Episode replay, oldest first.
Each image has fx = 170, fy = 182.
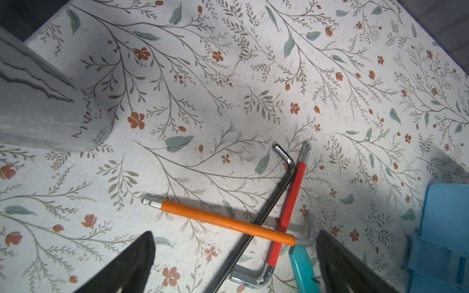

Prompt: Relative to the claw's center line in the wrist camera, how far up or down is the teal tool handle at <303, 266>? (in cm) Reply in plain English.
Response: Jog 13.1 cm down.

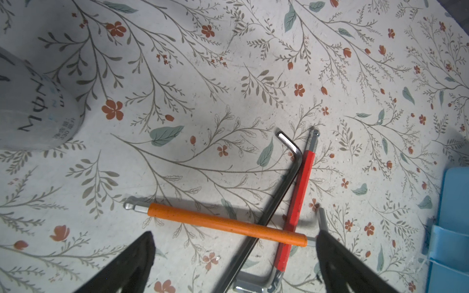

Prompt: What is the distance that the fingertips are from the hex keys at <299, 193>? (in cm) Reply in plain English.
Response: Looks like 12.0 cm.

